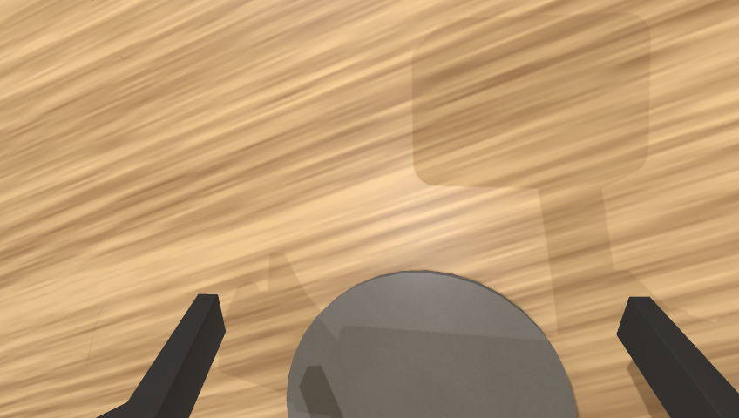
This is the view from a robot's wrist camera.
Measured from the camera, the closer of the point at [213, 134] and the point at [614, 283] is the point at [614, 283].
Comparing the point at [34, 354] with the coaster at pixel [426, 354], the nearer to the camera is the coaster at pixel [426, 354].
Taking depth into account, the point at [472, 261] and the coaster at pixel [426, 354] are 0.032 m apart.
The depth of the point at [417, 264] is 0.139 m.
The depth of the point at [407, 126] is 0.136 m.
Measured in 3D, the distance from the point at [417, 264] to the point at [407, 126] is 0.043 m.
